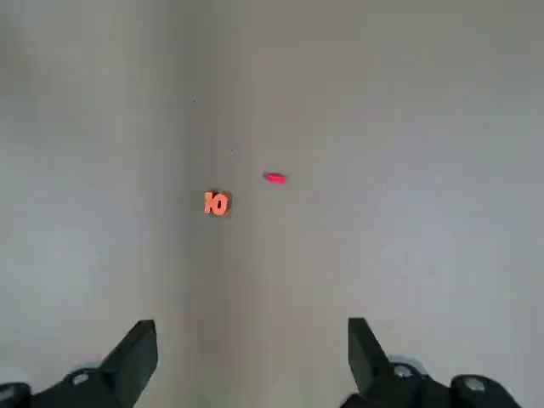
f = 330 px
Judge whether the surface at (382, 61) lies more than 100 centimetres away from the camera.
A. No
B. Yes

A. No

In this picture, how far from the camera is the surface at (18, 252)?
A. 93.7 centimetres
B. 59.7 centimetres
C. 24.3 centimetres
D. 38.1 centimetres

B. 59.7 centimetres

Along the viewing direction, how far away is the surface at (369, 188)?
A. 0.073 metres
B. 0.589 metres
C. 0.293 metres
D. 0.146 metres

B. 0.589 metres

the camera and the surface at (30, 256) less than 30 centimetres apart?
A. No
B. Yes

A. No

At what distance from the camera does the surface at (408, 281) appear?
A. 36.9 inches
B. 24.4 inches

B. 24.4 inches

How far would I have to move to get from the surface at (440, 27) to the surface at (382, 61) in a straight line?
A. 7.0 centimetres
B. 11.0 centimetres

B. 11.0 centimetres

